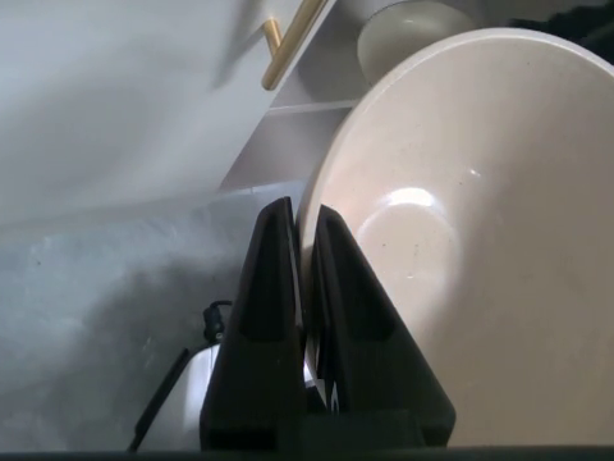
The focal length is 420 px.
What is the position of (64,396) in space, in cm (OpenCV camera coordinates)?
(-40.2, 27.5, 65.0)

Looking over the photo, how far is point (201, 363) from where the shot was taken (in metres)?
0.532

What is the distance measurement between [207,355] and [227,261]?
0.292 meters

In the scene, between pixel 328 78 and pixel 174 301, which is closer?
pixel 328 78

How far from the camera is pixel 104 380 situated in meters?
0.679

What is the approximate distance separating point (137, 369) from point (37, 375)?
158mm

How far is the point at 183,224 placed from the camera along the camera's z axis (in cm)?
79.2

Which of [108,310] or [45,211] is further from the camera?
[108,310]

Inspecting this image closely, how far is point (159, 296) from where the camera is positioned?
0.745 m

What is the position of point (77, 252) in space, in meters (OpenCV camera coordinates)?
(-0.406, 0.039, 0.701)

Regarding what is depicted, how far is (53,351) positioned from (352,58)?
2.114 ft

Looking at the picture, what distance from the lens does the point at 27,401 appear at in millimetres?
627

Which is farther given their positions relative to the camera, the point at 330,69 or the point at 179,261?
the point at 179,261

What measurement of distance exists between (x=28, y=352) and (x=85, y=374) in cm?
9.6

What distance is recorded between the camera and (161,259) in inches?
29.96

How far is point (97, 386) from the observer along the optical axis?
2.209ft

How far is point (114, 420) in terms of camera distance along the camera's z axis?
2.212ft
